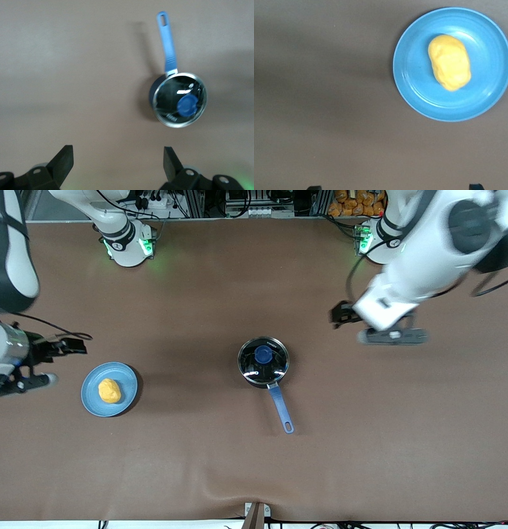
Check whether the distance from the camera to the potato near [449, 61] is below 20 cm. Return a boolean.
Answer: false
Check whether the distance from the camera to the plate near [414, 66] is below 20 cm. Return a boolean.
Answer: false
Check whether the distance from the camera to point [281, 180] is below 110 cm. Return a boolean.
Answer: true
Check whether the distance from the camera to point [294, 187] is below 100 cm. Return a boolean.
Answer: true
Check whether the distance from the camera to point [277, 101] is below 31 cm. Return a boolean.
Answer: false
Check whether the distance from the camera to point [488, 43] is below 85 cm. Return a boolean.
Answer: true
